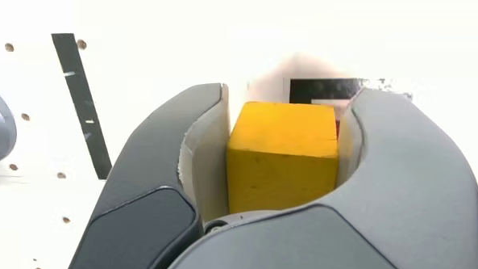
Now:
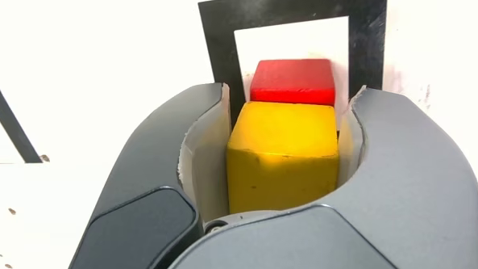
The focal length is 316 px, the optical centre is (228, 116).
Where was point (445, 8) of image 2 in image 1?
[446, 102]
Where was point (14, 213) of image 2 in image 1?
[68, 222]
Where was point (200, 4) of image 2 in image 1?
[292, 80]
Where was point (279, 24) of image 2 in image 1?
[343, 99]
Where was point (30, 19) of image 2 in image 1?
[150, 72]
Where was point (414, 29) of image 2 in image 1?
[427, 112]
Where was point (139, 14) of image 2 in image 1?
[244, 80]
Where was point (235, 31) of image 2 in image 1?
[312, 100]
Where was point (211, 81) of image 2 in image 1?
hidden
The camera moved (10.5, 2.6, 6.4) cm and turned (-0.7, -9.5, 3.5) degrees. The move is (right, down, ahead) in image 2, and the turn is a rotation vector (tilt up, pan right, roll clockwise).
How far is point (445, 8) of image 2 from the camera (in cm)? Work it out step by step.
Same point in image 1: (446, 102)
Lens distortion: small
Corrected for the turn = (446, 102) rotated by (0.7, 9.5, -3.5) degrees = (533, 79)
Disparity in x = 533 - 445 = 88 px
Pixels from centre = 533 - 228 = 305 px
Depth = (focal length * move right - pixels from centre * move ahead) / disparity = (316 * 10.5 - 305 * 6.4) / 88 = (3318 - 1952) / 88 = 1366 / 88 = 15.5 cm
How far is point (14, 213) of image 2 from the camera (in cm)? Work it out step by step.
Same point in image 1: (68, 222)
Lens distortion: small
Corrected for the turn = (68, 222) rotated by (0.7, 9.5, -3.5) degrees = (136, 219)
Disparity in x = 136 - 14 = 122 px
Pixels from centre = 136 - 228 = -92 px
Depth = (focal length * move right - pixels from centre * move ahead) / disparity = (316 * 10.5 - (-92) * 6.4) / 122 = (3318 - (-588.8)) / 122 = 3906.8 / 122 = 32.0 cm
